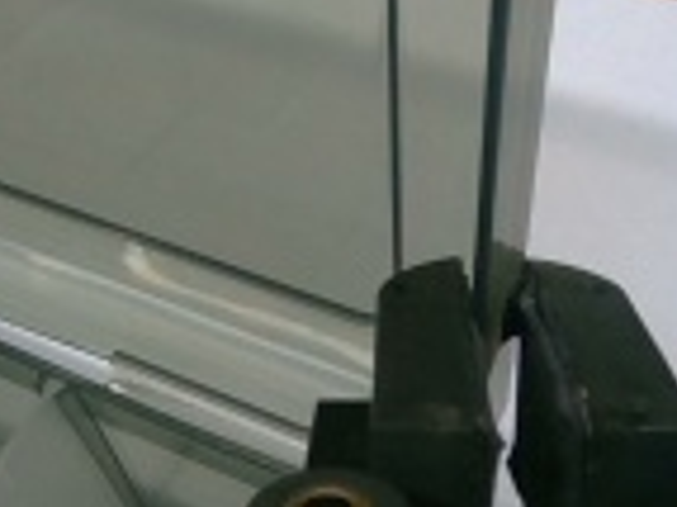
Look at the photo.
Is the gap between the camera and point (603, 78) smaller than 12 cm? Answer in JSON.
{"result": false}
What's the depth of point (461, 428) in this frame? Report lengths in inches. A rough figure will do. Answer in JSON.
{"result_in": 3}
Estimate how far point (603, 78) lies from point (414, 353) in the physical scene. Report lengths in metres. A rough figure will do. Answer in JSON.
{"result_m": 0.14}
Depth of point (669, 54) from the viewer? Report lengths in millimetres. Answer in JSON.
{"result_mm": 212}
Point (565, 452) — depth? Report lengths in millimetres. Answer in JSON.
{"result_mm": 76}
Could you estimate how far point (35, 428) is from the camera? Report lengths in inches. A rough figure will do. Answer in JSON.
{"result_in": 5}
